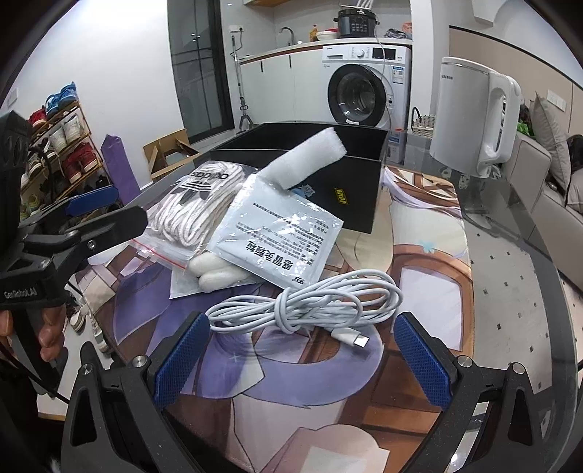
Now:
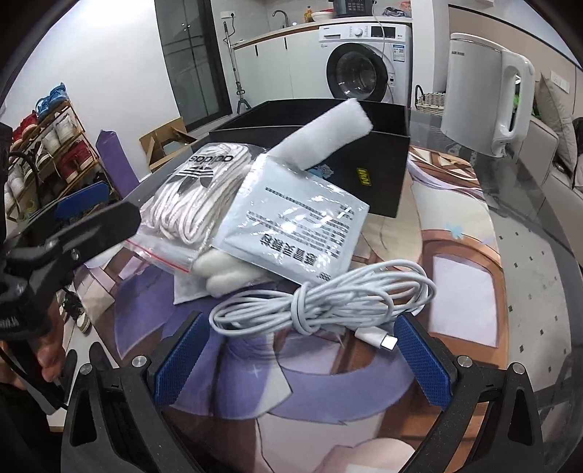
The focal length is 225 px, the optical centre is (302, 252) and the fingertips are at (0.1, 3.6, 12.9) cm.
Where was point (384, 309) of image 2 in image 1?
[355, 313]
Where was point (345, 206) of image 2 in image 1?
[321, 221]
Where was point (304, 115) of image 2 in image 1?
[294, 140]
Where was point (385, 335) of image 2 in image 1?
[358, 335]
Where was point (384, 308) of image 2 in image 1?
[356, 312]
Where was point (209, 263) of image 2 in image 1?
[203, 263]
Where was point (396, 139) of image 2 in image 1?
[369, 163]
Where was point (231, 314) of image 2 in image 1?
[224, 314]
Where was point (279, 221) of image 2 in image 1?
[263, 231]
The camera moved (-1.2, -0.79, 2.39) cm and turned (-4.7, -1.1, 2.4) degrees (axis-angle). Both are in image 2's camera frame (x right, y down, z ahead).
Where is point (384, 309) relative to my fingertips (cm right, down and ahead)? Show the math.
In image 1: (355, 313)
Lens distortion: too large to triangulate
Depth: about 11.4 cm
Right of the camera: about 4.5 cm
Down from the camera: about 3.1 cm
Offset = (right, down, depth) - fingertips = (4.5, 3.1, 11.4) - (0.1, 3.6, 12.9) = (4.4, -0.5, -1.5) cm
Between the fingers? maybe
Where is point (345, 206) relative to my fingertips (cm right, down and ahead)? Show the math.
In image 1: (321, 221)
Lens distortion: small
Without the rotation = (321, 221) rotated by (4.7, 1.1, -2.4) degrees = (324, 201)
Disparity in x = 324 - 345 = -21 px
Pixels from centre = 324 - 302 = 22 px
Depth = (focal length * move right - pixels from centre * move ahead) / disparity = (225 * (-1.2) - 22 * 2.39) / (-21) = (-270 - 52.58) / (-21) = -322.58 / (-21) = 15.4 cm
Right of the camera: about 3.1 cm
Down from the camera: about -3.2 cm
Offset = (right, down, depth) - fingertips = (3.1, -3.2, 15.4) - (0.1, 3.6, 12.9) = (3.0, -6.8, 2.5) cm
Between the fingers? no
